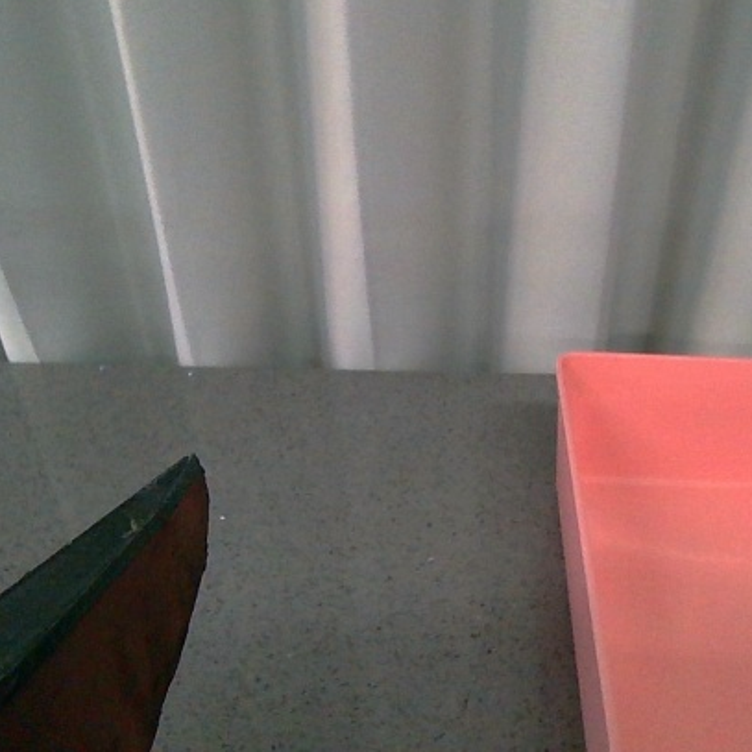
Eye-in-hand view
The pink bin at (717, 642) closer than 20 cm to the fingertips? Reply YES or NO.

NO

